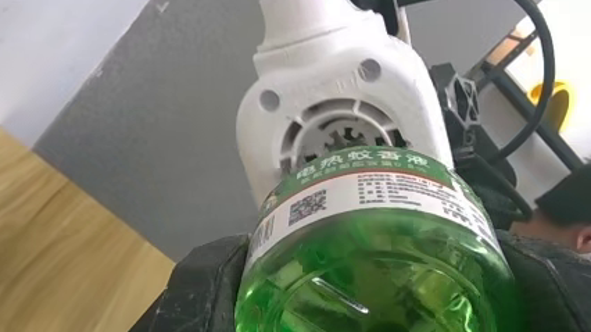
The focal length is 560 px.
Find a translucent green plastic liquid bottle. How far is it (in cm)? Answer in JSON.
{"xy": [378, 317], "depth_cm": 8.4}
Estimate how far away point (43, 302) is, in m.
0.437
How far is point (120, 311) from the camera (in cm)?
49.7
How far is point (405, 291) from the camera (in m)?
0.081
